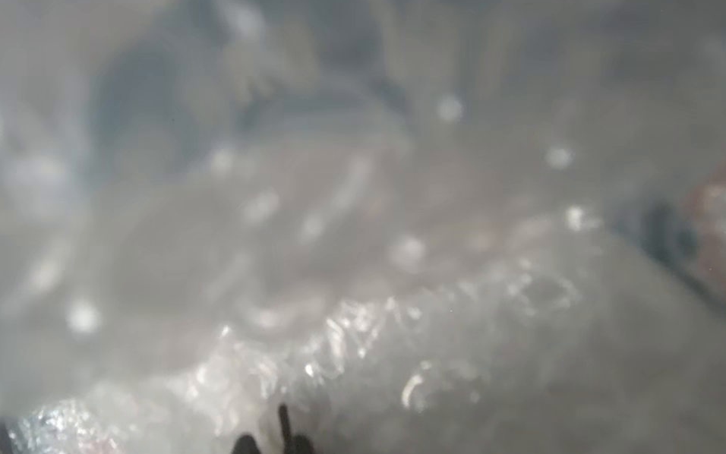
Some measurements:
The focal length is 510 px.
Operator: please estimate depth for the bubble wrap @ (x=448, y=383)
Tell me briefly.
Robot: The camera is 8.7 cm from the bubble wrap @ (x=448, y=383).
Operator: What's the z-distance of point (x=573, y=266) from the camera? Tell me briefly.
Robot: It's 7.7 cm away.
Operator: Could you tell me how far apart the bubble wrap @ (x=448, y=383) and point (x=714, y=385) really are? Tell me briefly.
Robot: 3.3 cm or so.
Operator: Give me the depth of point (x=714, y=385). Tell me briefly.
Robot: Somewhere near 7.4 cm.
